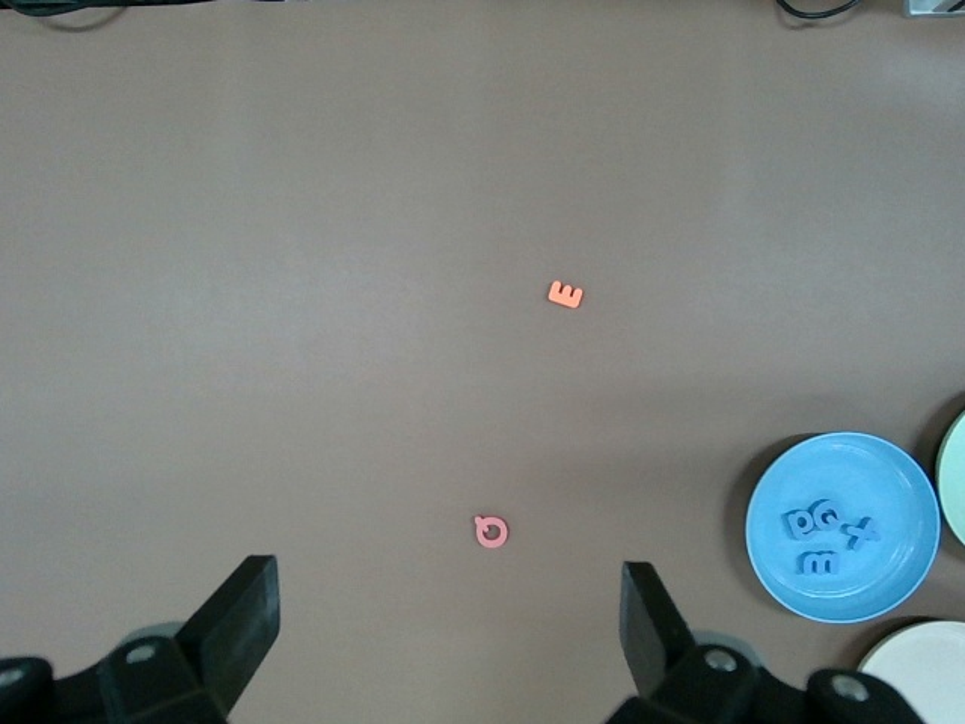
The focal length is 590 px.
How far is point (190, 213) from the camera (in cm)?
60.7
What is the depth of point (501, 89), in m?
0.600
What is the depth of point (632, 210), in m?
0.605
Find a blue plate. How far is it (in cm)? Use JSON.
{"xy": [842, 512], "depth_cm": 60.9}
